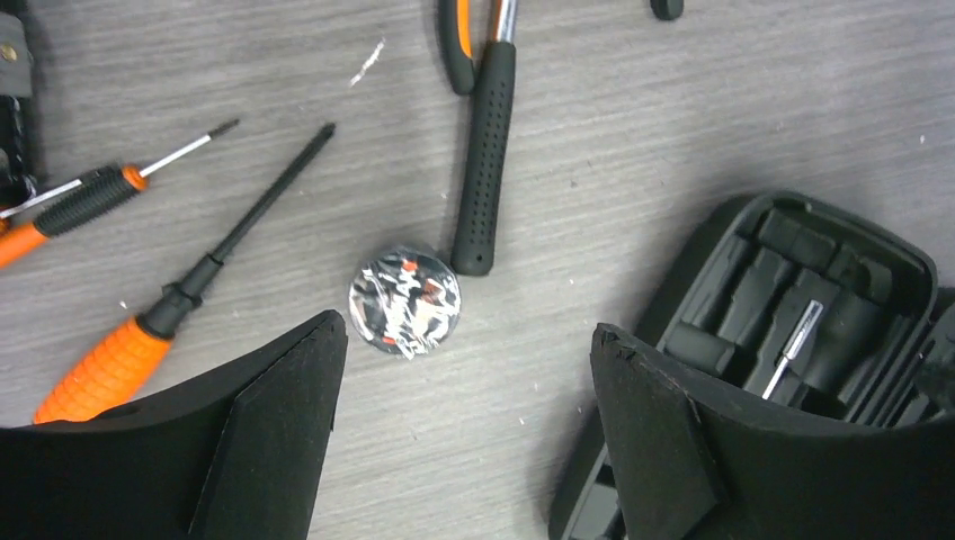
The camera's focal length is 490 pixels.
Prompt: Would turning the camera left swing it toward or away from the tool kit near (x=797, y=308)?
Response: Away from.

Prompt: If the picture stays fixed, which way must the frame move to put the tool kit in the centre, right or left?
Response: Right.

